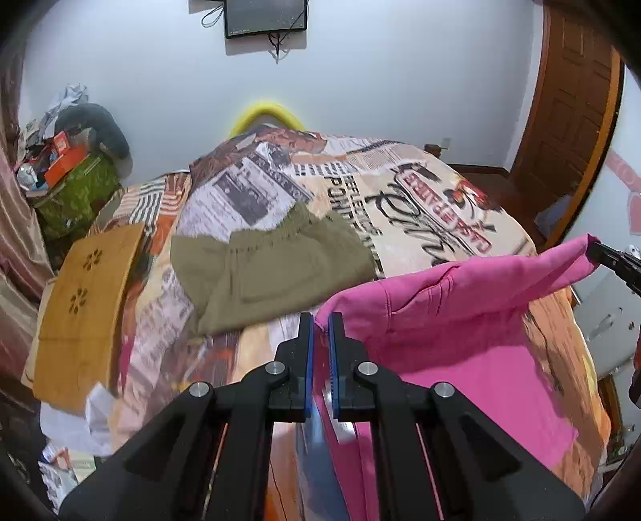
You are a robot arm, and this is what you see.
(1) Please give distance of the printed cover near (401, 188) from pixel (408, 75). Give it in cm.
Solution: 119.1
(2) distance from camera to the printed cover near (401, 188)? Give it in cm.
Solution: 52.3
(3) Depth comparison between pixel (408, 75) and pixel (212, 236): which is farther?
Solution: pixel (408, 75)
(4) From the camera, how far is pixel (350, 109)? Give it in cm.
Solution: 127.0
